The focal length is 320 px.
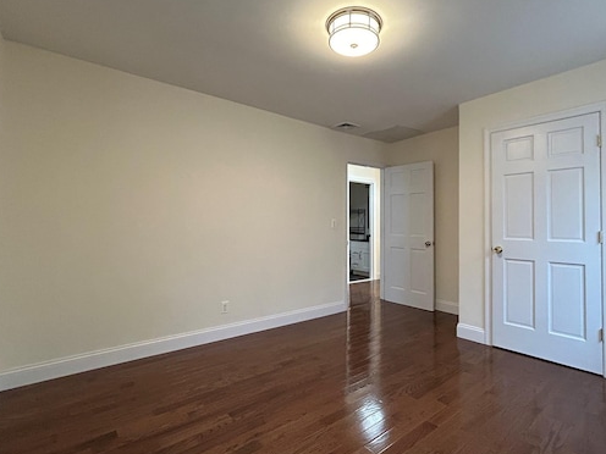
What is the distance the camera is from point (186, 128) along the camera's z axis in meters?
3.33

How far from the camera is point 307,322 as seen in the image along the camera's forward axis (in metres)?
4.10

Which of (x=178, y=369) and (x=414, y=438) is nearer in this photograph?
(x=414, y=438)

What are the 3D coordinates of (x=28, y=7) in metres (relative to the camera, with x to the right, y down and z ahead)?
(-1.67, -1.35, 2.14)

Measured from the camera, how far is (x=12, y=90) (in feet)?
8.50

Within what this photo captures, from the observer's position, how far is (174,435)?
1.99 metres

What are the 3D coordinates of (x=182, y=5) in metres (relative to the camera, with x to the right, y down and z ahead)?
(-0.71, -1.34, 2.00)

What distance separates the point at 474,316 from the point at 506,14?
2.71m

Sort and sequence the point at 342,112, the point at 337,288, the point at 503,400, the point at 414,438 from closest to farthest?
the point at 414,438
the point at 503,400
the point at 342,112
the point at 337,288

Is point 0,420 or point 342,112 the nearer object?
point 0,420

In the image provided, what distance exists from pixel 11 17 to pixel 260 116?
2102 mm

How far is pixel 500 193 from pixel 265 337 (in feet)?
9.35

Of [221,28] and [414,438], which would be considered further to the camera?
[221,28]

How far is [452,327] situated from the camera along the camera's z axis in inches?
145

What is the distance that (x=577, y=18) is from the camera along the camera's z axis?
1.84m

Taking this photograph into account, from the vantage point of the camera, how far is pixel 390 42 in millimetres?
2225

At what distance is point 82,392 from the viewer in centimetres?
254

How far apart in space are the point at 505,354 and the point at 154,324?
3.27 meters

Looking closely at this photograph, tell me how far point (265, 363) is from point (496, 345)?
2.23 metres

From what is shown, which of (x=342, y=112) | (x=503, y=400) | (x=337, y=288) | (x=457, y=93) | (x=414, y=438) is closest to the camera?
(x=414, y=438)

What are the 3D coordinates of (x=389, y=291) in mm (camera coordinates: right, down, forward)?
(1398, 1017, 5093)

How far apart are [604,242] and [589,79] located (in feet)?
4.36

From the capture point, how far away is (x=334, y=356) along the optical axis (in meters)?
3.01
